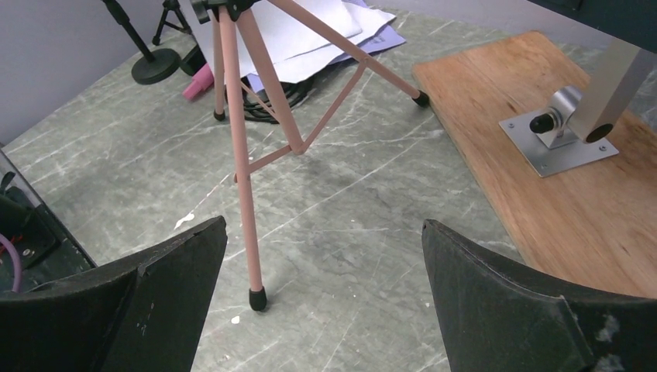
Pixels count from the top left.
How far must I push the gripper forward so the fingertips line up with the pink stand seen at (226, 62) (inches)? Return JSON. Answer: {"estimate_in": 7.6}
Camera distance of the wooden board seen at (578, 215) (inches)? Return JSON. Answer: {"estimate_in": 14.5}
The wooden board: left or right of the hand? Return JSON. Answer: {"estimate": "right"}
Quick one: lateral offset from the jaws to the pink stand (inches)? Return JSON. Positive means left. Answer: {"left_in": 3.6}
